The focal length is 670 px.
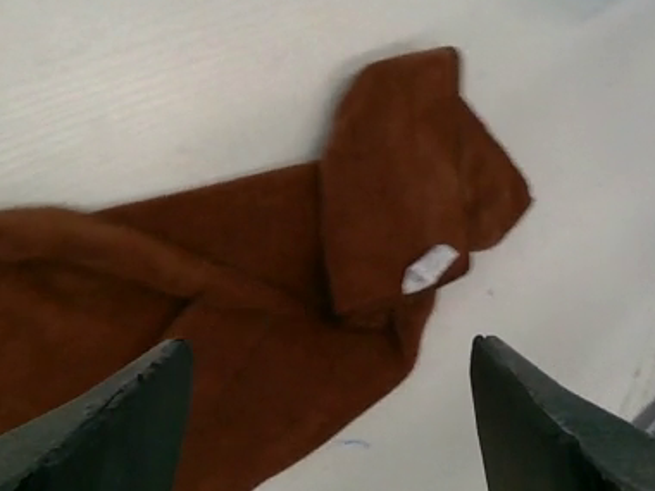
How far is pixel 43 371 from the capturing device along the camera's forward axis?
1.061ft

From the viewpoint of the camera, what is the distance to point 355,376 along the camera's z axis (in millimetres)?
395

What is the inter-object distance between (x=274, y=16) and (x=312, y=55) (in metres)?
0.030

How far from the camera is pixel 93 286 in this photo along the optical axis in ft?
1.084

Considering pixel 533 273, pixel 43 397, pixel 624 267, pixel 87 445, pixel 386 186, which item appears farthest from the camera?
pixel 624 267

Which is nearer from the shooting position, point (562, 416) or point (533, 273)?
point (562, 416)

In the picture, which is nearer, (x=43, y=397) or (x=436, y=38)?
(x=43, y=397)

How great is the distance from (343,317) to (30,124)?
0.184 meters

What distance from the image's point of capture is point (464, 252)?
0.390 meters

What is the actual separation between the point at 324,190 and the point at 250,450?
0.146m

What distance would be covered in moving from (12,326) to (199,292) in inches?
3.35

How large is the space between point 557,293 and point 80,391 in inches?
12.59

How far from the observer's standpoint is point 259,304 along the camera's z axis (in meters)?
0.356

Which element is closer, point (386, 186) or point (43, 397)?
point (43, 397)

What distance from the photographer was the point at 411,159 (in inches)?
14.68

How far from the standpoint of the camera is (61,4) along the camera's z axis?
32.4cm

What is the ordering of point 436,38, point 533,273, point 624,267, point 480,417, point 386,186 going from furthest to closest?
1. point 624,267
2. point 533,273
3. point 436,38
4. point 386,186
5. point 480,417

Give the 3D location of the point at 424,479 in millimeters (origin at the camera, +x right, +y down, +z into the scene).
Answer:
(62, 149, 427)

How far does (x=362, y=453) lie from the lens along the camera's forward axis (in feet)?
1.330

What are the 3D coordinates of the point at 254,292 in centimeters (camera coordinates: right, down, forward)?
(-3.7, 2.4, 35.3)

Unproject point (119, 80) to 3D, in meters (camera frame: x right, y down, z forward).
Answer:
(-0.102, -0.082, 0.338)

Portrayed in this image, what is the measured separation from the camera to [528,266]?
46.0cm

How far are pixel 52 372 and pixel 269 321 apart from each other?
0.108 metres
